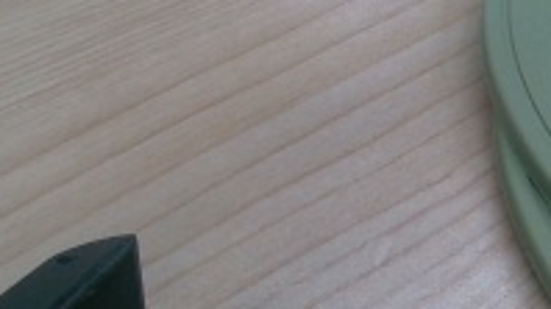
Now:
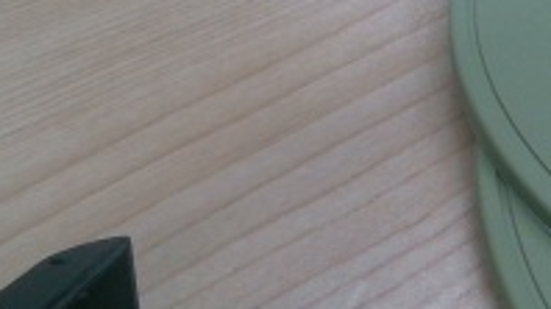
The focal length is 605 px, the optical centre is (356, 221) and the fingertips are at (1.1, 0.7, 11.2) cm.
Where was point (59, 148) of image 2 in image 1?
[78, 112]
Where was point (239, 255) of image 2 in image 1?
[265, 213]
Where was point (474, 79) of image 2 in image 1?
[503, 66]
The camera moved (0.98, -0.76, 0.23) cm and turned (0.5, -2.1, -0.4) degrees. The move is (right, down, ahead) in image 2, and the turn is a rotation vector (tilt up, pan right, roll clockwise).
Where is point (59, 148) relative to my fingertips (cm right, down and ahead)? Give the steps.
Match in image 1: (78, 112)
Lens distortion: small
Without the rotation = (78, 112) rotated by (-0.5, 2.1, 0.4) degrees = (106, 117)
Disparity in x = 106 - 59 = 47 px
Pixels from centre = 106 - 356 = -250 px
Depth = (focal length * move right - pixels from centre * move ahead) / disparity = (605 * 0.98 - (-250) * 0.23) / 47 = (592.9 - (-57.5)) / 47 = 650.4 / 47 = 13.8 cm
Right of the camera = (x - centre x) * depth / focal length = (59 - 356) * 13.8 / 605 = -6.8 cm
Down from the camera = (y - centre y) * depth / focal length = (148 - 221) * 13.8 / 605 = -1.7 cm
Offset = (right, down, depth) - fingertips = (-6.8, -1.7, 13.8) - (1.1, 0.7, 11.2) = (-7.9, -2.4, 2.6) cm
Between the fingers? no
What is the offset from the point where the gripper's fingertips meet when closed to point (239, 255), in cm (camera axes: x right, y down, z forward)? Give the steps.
Match in image 1: (265, 213)
Lens distortion: small
Without the rotation = (265, 213) rotated by (-0.5, 2.1, 0.4) degrees = (288, 218)
Disparity in x = 288 - 239 = 49 px
Pixels from centre = 288 - 356 = -68 px
Depth = (focal length * move right - pixels from centre * move ahead) / disparity = (605 * 0.98 - (-68) * 0.23) / 49 = (592.9 - (-15.64)) / 49 = 608.54 / 49 = 12.4 cm
Right of the camera = (x - centre x) * depth / focal length = (239 - 356) * 12.4 / 605 = -2.4 cm
Down from the camera = (y - centre y) * depth / focal length = (255 - 221) * 12.4 / 605 = 0.7 cm
Offset = (right, down, depth) - fingertips = (-2.4, 0.7, 12.4) - (1.1, 0.7, 11.2) = (-3.5, 0.0, 1.2) cm
Between the fingers? maybe
